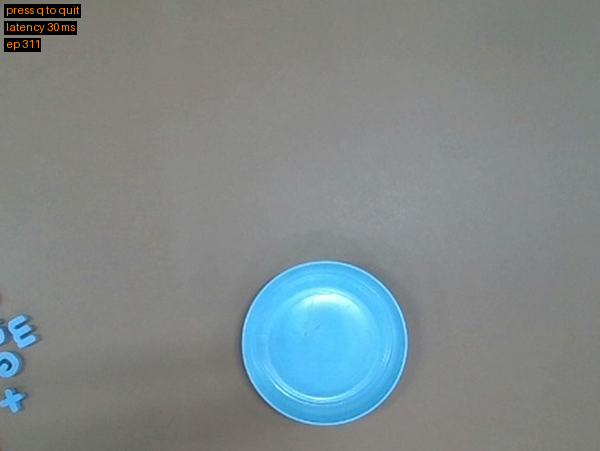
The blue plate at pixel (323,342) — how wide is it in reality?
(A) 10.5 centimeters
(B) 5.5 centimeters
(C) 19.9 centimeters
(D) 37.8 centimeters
(C) 19.9 centimeters
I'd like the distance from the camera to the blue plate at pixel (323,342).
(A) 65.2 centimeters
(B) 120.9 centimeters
(A) 65.2 centimeters
